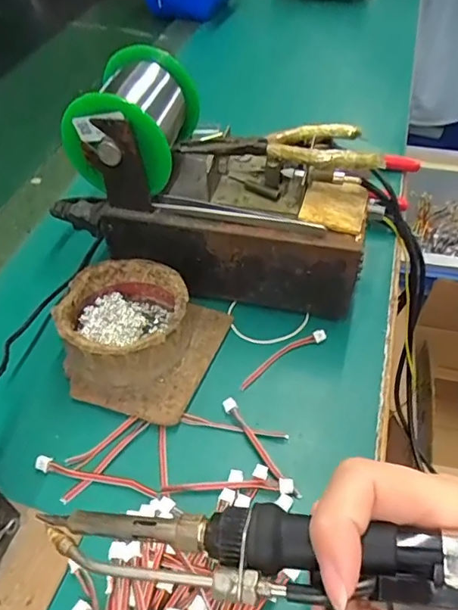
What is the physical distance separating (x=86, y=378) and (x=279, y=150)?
0.644ft

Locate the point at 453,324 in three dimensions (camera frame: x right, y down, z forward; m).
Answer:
(0.464, 0.040, 1.017)

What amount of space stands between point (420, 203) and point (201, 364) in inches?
35.38

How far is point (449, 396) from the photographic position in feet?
3.725

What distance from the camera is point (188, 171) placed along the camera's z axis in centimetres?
37.9

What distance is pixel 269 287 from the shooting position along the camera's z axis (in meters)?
0.360

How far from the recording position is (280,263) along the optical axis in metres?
0.342

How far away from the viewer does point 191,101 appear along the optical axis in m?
0.366

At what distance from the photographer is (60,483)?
28.5 centimetres

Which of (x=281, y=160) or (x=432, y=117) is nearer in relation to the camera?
(x=281, y=160)

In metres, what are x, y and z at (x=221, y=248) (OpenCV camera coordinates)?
(-0.005, -0.038, 0.345)

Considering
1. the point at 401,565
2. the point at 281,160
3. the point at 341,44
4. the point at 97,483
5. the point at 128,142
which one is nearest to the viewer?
the point at 401,565

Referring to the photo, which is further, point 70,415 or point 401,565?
point 70,415

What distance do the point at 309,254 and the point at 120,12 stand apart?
766 millimetres

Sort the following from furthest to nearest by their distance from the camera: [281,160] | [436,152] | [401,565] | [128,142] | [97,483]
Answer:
[436,152]
[281,160]
[128,142]
[97,483]
[401,565]

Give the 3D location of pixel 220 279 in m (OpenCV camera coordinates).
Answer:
(-0.006, -0.018, 0.365)

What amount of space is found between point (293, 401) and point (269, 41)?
86.8cm

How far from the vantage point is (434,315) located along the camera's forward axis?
1.005 metres

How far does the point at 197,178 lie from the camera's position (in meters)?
0.378

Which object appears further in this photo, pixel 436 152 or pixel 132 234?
pixel 436 152

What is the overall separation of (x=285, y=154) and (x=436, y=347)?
33.99 inches

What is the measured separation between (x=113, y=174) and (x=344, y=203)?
0.500 ft

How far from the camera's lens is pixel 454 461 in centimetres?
116.9
